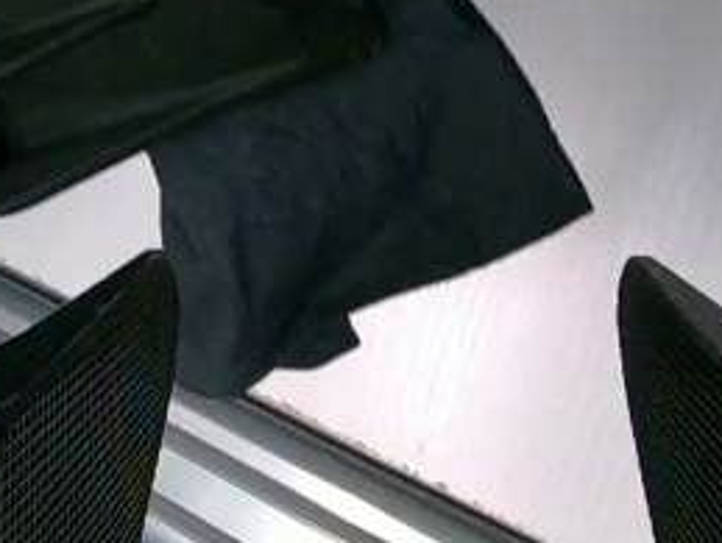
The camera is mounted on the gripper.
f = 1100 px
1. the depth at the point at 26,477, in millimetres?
That's 96 millimetres.
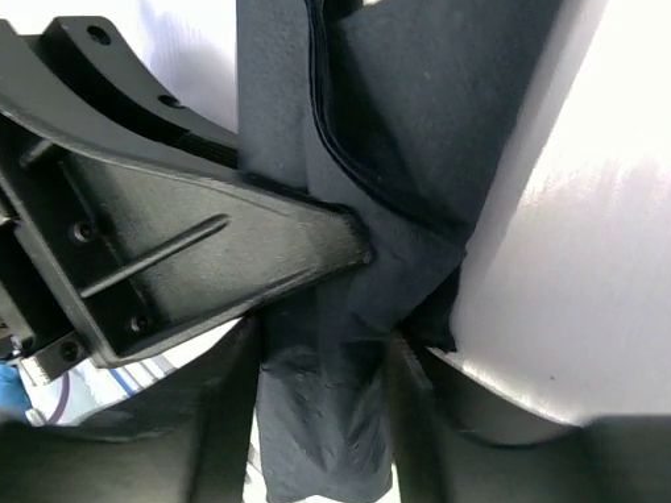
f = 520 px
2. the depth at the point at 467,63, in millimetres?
That's 103 millimetres.
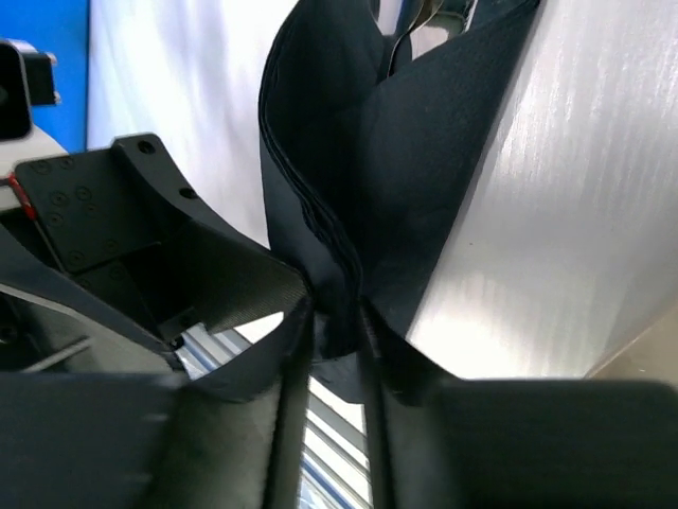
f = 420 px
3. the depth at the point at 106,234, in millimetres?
That's 183 millimetres.
